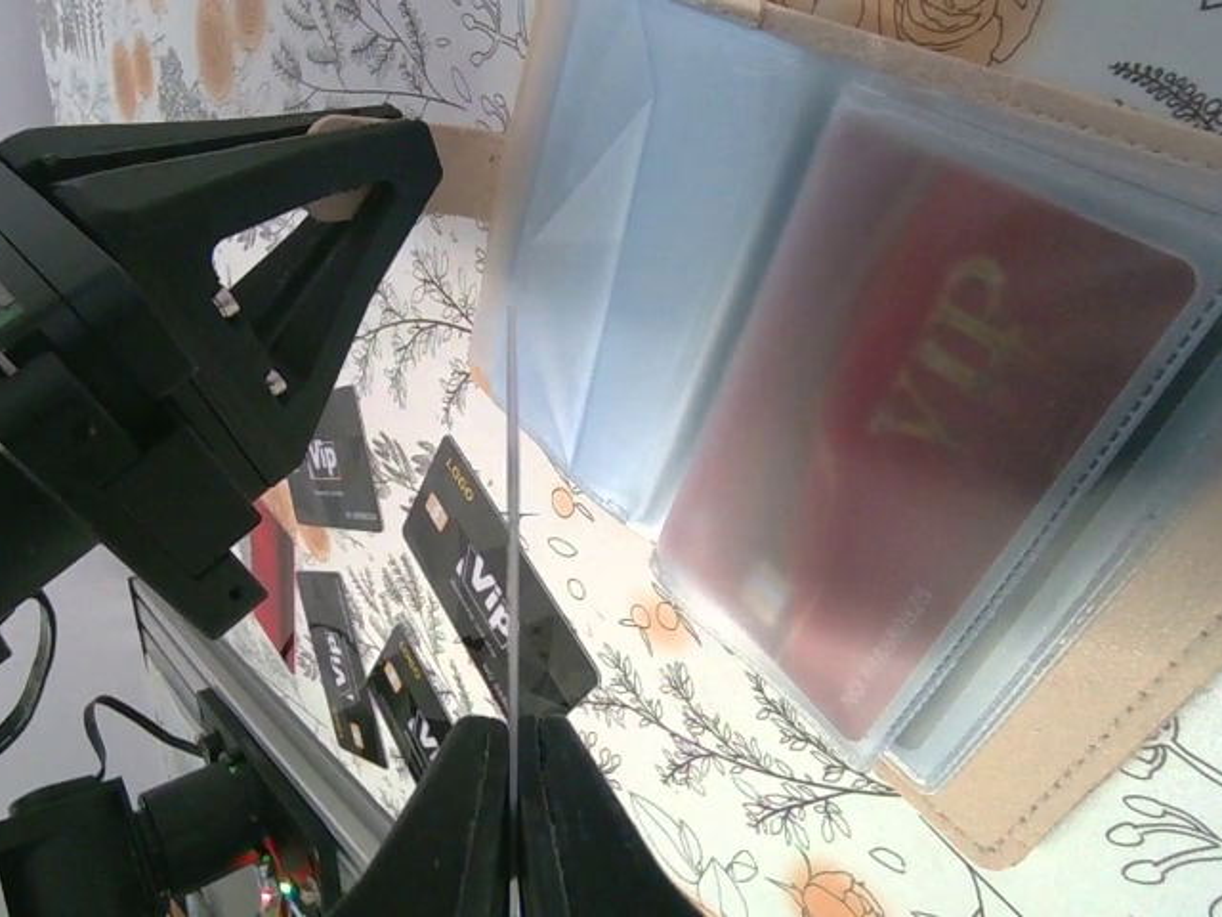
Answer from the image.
If a sonar at the camera pinged, whose echo would come back last, the red card located at (961, 319) or the black card located at (455, 533)? The black card
Would tapping the red card located at (961, 319) from the left move it closer to the middle of the image? No
Which would be the incorrect pick if the instruction was 'take the one on the right in this view', the red card located at (961, 319) or the black card located at (455, 533)? The black card
